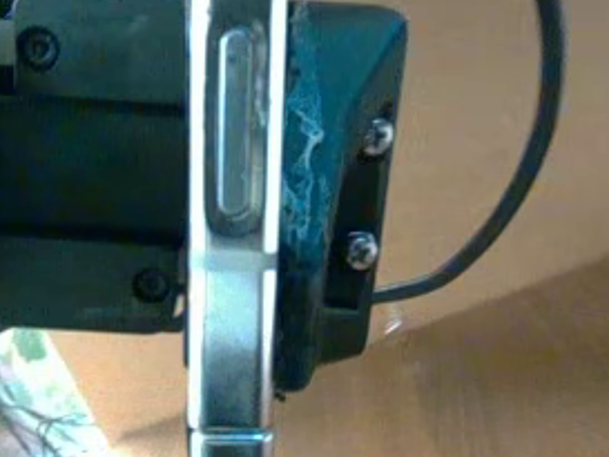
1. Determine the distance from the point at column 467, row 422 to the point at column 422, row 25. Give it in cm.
About 40.6 centimetres
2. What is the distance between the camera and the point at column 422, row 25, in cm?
About 78.3 centimetres
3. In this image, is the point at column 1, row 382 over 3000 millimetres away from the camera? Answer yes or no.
No
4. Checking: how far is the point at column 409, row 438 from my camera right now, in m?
About 0.679 metres
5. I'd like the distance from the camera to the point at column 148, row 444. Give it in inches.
About 33.4 inches
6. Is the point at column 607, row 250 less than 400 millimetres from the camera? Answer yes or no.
No
